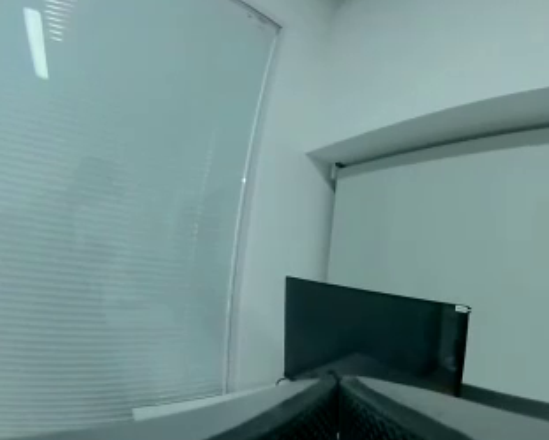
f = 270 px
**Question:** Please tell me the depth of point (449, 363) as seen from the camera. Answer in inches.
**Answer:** 15.7 inches.

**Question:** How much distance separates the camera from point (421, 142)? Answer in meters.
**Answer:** 0.927 meters.

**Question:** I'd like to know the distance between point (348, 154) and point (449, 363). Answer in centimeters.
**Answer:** 98.9 centimeters.

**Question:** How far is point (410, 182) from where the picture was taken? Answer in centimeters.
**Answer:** 95.3 centimeters.

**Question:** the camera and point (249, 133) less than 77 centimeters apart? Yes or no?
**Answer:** No.

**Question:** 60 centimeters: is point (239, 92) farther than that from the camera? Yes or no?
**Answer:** Yes.

